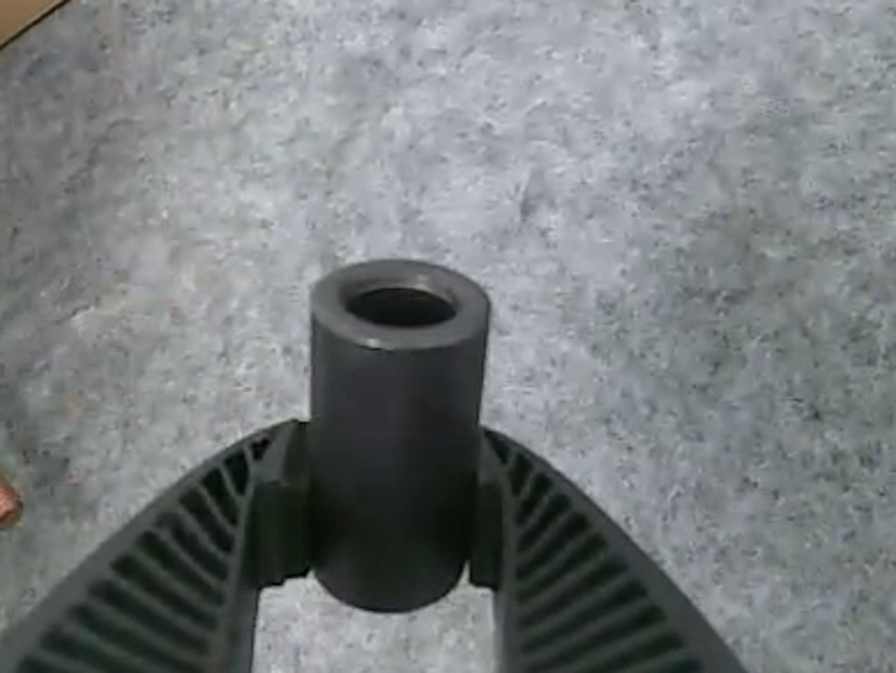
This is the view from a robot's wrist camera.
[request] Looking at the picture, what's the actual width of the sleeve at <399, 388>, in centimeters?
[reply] ~2.0 centimeters
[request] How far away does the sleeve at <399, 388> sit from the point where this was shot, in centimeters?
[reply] ~11.1 centimeters
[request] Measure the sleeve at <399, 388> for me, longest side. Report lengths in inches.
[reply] ~1.7 inches
